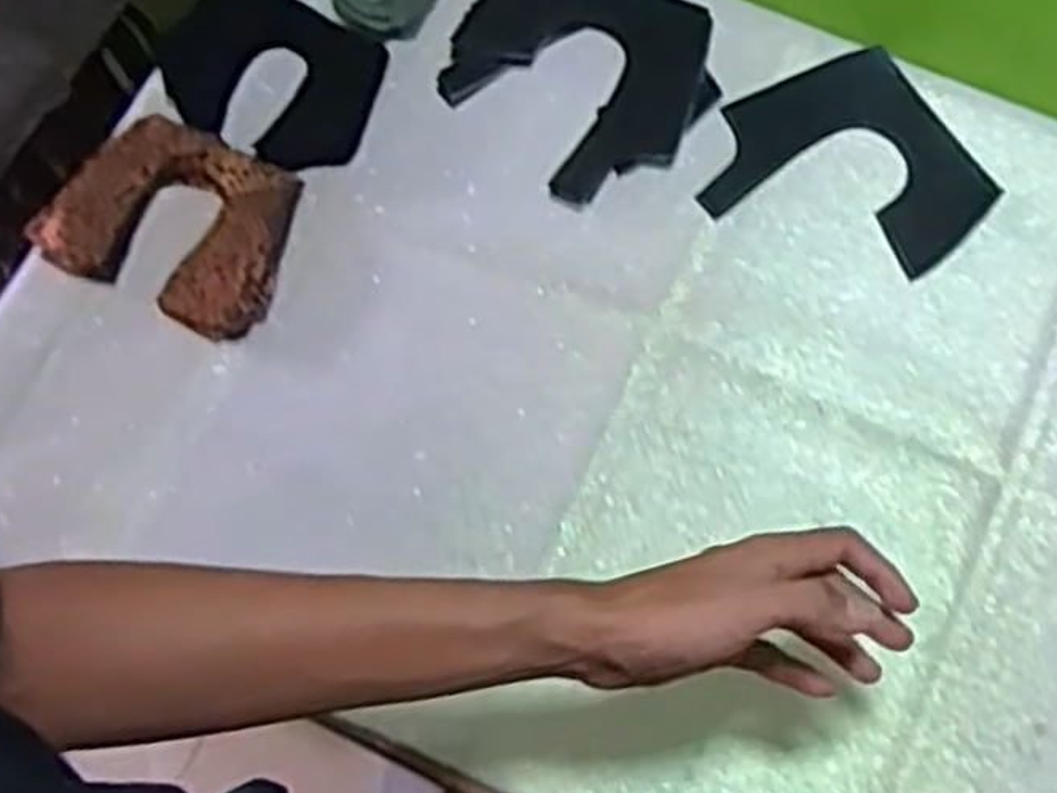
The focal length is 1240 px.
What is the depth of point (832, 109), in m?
0.90
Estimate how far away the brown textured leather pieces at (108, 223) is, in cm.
87.0
